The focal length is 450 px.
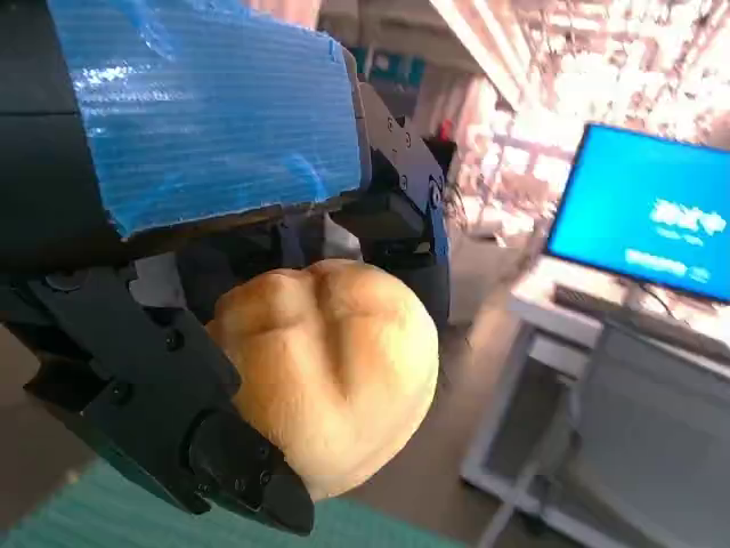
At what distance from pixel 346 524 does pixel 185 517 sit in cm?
12.6

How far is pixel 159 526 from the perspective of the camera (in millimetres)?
312

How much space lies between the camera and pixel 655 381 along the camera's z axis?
0.83 metres

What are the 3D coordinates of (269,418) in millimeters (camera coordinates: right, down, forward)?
(-22, 33, 104)

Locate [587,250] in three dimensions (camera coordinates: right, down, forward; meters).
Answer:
(0.480, -0.056, 0.951)

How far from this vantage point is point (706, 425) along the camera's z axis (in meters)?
0.80

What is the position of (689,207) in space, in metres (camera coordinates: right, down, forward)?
(0.665, -0.142, 0.904)

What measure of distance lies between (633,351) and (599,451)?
228 millimetres

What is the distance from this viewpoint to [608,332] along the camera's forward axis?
85.5cm

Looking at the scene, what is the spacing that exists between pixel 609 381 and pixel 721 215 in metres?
0.41

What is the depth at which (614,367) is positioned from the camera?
2.815 feet

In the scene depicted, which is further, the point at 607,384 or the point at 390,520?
the point at 607,384

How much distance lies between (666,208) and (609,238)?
12.2 centimetres

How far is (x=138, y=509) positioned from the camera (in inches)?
12.63

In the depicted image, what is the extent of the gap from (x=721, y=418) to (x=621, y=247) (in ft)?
1.19

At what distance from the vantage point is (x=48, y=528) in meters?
0.29

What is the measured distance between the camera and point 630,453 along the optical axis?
873mm

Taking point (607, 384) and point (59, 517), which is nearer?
point (59, 517)

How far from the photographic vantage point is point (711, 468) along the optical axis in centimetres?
81.3

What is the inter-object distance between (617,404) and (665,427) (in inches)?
3.38
